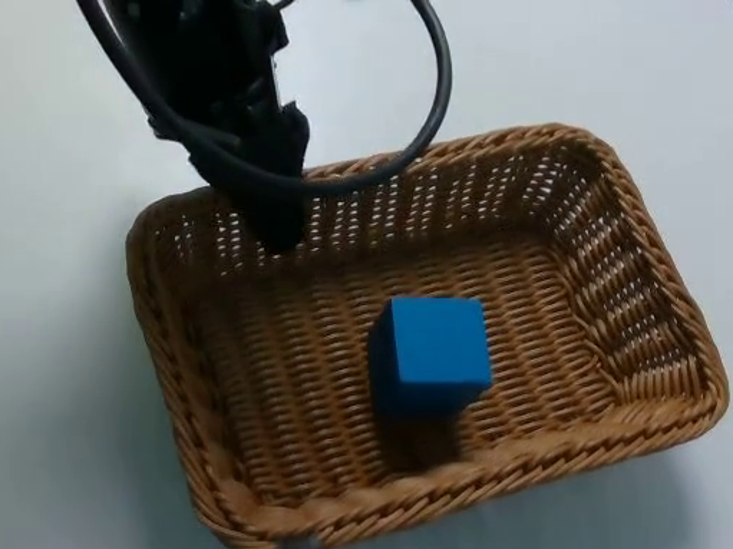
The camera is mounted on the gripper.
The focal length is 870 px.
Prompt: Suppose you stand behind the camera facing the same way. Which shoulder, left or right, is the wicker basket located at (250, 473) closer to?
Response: Left.

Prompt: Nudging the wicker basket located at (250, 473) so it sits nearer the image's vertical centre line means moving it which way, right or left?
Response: Right.

